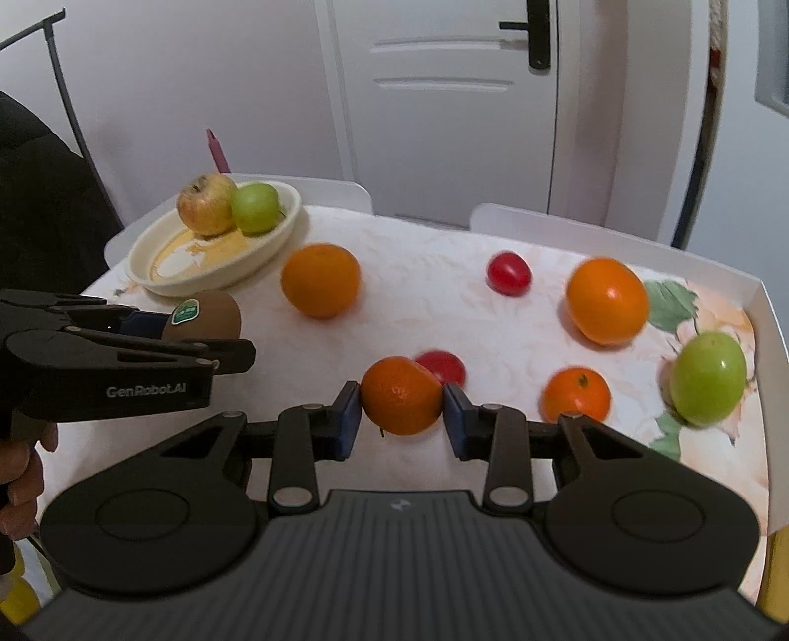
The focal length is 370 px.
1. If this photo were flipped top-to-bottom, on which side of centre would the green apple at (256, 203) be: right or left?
left
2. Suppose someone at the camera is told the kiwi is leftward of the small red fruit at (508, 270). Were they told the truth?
yes
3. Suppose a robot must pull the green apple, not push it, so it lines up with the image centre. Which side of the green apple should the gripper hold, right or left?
right
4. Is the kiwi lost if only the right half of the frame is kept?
yes
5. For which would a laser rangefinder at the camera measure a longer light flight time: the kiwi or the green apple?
the green apple
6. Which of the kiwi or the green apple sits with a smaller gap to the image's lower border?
the kiwi
